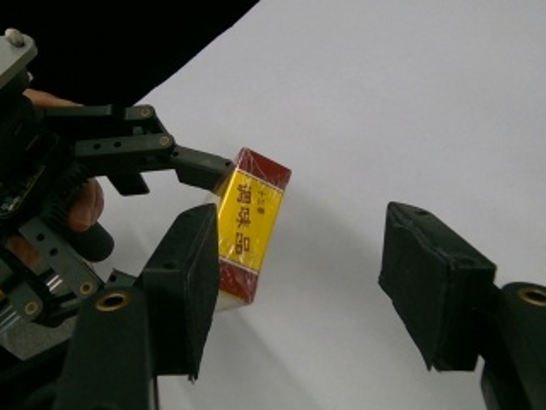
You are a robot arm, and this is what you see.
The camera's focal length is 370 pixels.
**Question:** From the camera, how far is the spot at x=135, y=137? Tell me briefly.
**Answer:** The estimated depth of the spot at x=135, y=137 from the camera is 7.3 in.

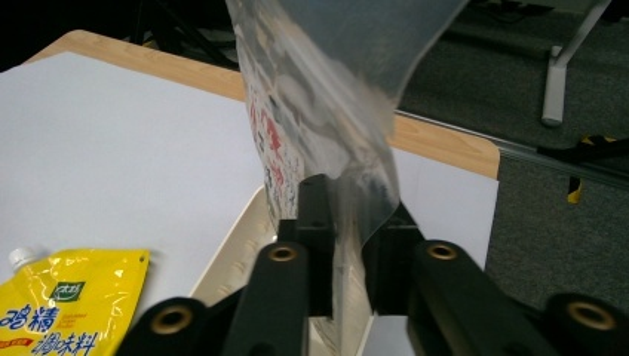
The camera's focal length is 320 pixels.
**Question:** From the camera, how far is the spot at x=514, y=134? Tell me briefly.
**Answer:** The estimated depth of the spot at x=514, y=134 from the camera is 49.8 in.

